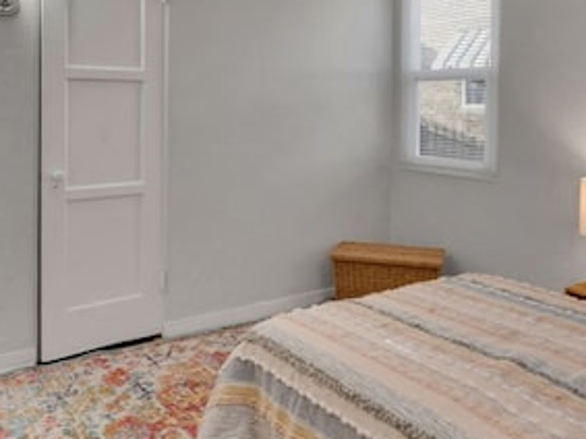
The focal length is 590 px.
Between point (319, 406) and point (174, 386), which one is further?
point (174, 386)

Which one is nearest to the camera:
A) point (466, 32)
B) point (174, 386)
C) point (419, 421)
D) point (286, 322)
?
point (419, 421)

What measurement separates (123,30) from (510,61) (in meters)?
2.24

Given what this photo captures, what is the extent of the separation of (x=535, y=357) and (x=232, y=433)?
0.87 meters

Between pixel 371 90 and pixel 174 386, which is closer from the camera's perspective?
pixel 174 386

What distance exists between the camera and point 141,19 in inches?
125

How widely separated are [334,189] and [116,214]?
4.94 feet

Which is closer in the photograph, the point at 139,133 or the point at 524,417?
the point at 524,417

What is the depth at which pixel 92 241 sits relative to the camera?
3236 mm

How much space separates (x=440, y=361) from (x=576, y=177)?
1990 millimetres

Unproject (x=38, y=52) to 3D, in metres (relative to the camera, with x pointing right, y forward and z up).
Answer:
(-1.28, 2.93, 0.85)

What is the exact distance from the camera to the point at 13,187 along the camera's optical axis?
2.99 metres

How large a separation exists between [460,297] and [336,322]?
0.54 meters

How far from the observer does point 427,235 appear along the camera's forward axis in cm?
410

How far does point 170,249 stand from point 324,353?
1981mm

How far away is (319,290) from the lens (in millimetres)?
4184

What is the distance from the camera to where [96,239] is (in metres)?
3.25

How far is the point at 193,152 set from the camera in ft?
11.5

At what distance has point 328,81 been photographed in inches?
156

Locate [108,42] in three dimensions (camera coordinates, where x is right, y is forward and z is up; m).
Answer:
(-0.99, 3.12, 0.96)

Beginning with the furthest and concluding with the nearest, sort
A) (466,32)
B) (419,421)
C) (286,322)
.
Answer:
(466,32) > (286,322) > (419,421)

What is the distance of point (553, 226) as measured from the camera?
332 centimetres

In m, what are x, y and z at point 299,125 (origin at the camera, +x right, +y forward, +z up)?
(0.04, 3.90, 0.64)
